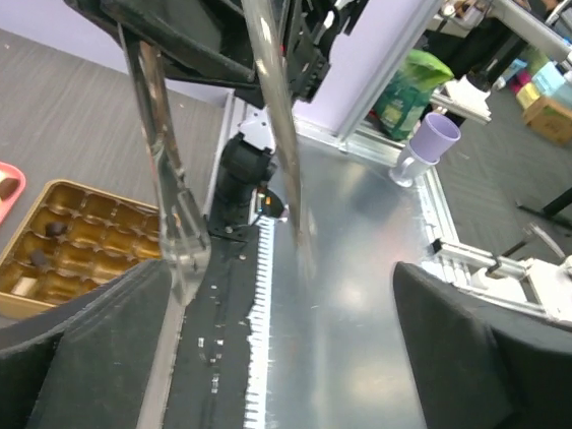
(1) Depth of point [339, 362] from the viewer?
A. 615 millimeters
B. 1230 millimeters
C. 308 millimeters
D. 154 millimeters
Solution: A.
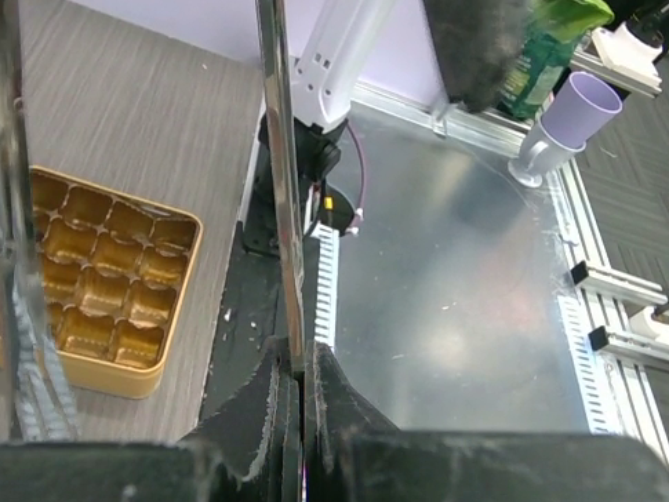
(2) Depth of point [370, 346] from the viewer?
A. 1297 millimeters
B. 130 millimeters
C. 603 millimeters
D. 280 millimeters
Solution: C.
